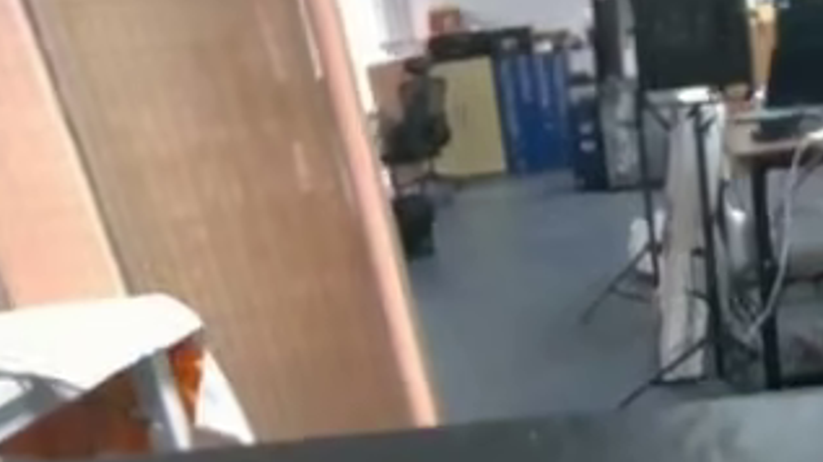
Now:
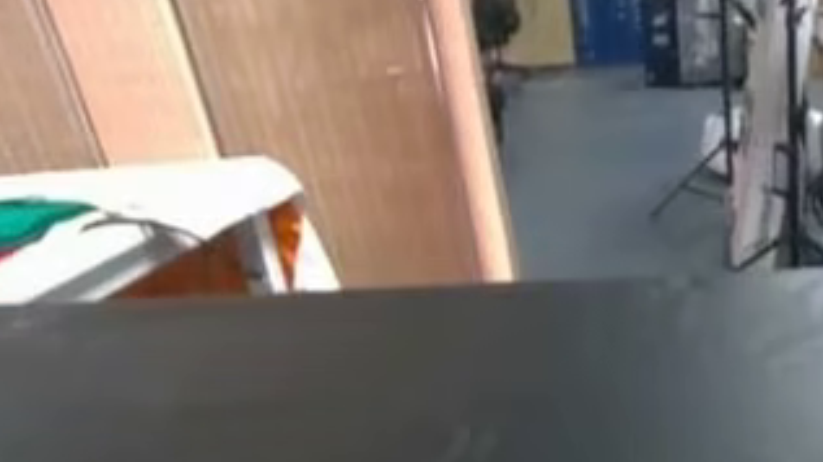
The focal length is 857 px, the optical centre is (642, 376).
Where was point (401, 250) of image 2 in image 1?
[319, 373]
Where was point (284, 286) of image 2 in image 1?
[184, 429]
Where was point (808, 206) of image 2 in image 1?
[734, 301]
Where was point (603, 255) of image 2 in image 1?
[533, 362]
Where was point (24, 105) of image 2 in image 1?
out of view
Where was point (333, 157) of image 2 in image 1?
[247, 285]
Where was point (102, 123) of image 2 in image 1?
[5, 260]
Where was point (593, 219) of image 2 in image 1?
[523, 325]
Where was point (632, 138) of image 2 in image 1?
[561, 243]
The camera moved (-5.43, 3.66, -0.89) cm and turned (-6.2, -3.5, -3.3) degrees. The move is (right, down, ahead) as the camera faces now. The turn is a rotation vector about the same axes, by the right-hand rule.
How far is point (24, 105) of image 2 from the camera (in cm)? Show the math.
In image 1: out of view, so can't triangulate
Depth: about 206.5 cm
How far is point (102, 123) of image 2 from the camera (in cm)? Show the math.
In image 1: (5, 260)
Lens distortion: too large to triangulate
Depth: about 211.0 cm
